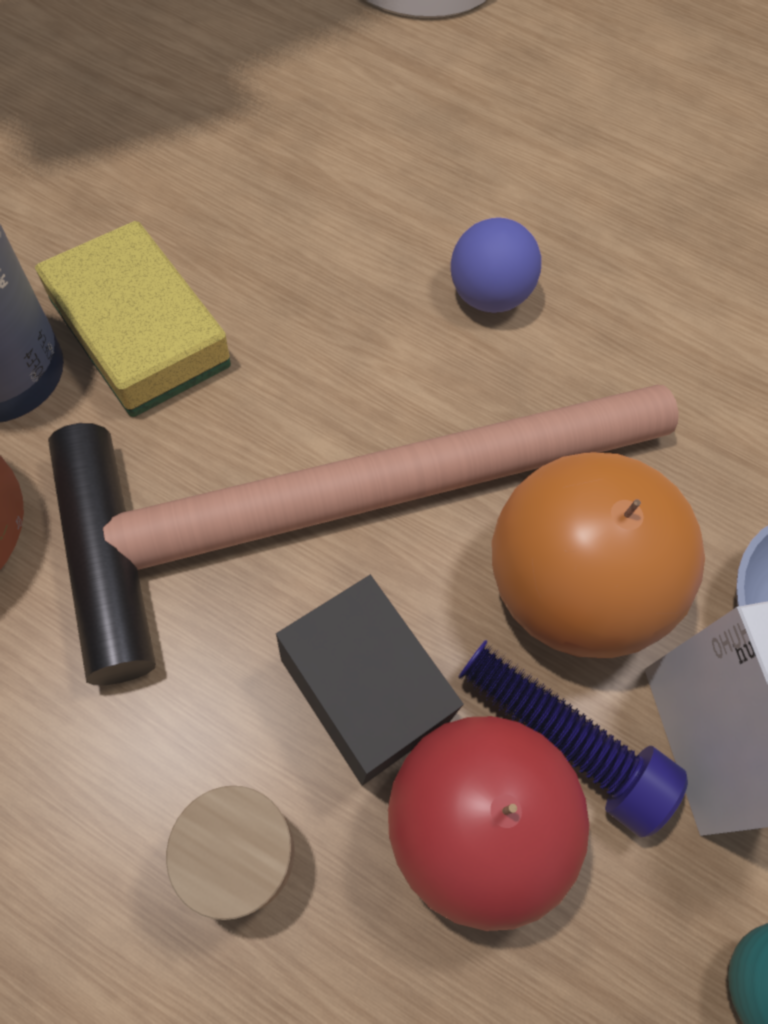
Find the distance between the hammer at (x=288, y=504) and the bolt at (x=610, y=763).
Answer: About 16.4 cm.
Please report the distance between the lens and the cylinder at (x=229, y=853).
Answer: About 26.3 cm.
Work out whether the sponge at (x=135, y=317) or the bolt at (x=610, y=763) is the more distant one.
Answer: The sponge.
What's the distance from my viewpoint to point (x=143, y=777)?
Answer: About 30.6 cm.
